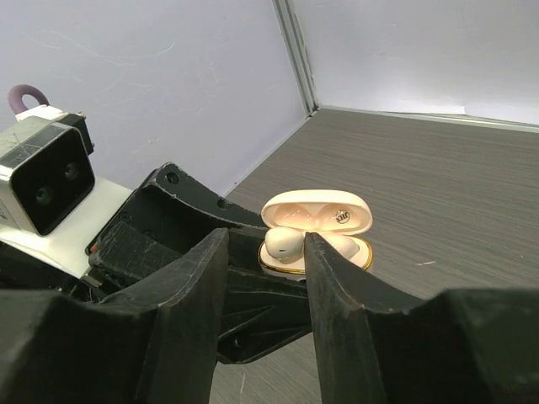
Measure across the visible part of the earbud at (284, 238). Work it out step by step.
True size ≈ 1.4 cm
Opposite edges: (284, 227), (284, 257)
Apparent size = 257 - 227 = 30 px
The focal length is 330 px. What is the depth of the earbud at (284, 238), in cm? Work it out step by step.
Distance = focal length * true size / apparent size = 330 * 1.4 / 30 = 15.4 cm
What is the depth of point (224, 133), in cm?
76.2
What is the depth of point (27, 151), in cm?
13.6
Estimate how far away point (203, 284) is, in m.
0.100
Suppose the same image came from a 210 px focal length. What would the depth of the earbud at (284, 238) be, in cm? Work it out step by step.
Distance = focal length * true size / apparent size = 210 * 1.4 / 30 = 9.8 cm
